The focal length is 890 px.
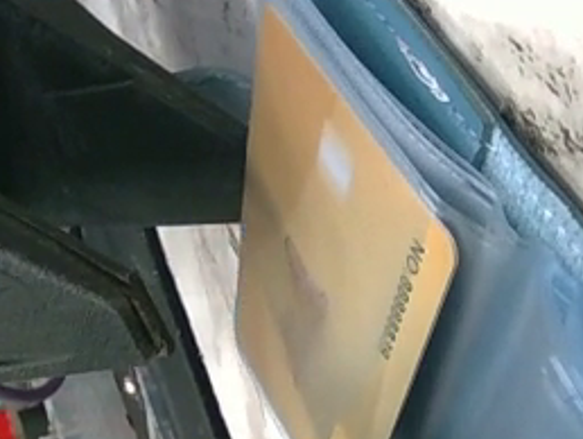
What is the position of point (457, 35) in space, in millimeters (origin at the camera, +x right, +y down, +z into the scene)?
(22, -23, 118)

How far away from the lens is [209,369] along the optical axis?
0.271 metres

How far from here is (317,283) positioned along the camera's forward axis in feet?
0.505

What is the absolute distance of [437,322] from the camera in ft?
0.413

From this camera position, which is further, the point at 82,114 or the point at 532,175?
the point at 82,114

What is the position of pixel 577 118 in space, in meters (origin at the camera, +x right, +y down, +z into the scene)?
(0.032, -0.011, 0.099)

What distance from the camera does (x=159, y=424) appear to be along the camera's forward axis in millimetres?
348

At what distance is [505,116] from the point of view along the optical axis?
4.37 inches

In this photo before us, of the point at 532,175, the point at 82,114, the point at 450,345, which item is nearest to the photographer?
the point at 532,175

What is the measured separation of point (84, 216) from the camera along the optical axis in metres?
0.196

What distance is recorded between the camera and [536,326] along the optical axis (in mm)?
105

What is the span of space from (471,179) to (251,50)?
84 millimetres

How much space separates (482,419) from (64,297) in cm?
6.4

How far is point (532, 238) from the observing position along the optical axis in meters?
0.105

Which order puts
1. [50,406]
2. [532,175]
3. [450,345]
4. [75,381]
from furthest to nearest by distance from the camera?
1. [50,406]
2. [75,381]
3. [450,345]
4. [532,175]

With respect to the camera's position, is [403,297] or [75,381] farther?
[75,381]

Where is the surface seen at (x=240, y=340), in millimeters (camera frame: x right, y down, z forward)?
(-11, 27, 198)

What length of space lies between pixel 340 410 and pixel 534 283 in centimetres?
6.1

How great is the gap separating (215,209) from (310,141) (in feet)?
0.129

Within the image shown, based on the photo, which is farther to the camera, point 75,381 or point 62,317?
point 75,381

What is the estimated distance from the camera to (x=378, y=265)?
0.433 feet

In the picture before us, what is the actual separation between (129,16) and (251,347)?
121 mm

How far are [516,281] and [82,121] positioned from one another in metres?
0.103
